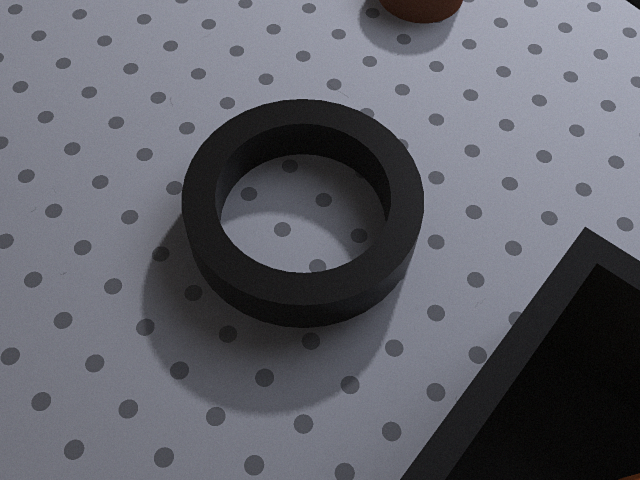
What's the camera depth reading for point column 618, row 22?
[A] 83.2 centimeters [B] 40.2 centimeters
Answer: B
Report the depth value at point column 386, row 466.
[A] 28.4 centimeters [B] 19.0 centimeters
Answer: A
What depth would a depth sensor at the camera report for point column 550, row 468?
[A] 28.2 centimeters [B] 13.0 centimeters
Answer: A
Between point column 318, row 321 and point column 514, row 83, what's closest to the camera?
[A] point column 514, row 83 [B] point column 318, row 321
Answer: B
Work out how far point column 426, row 7 is from the camera's viewpoint.
[A] 58.2 centimeters [B] 38.8 centimeters [C] 25.9 centimeters [D] 87.2 centimeters
Answer: B
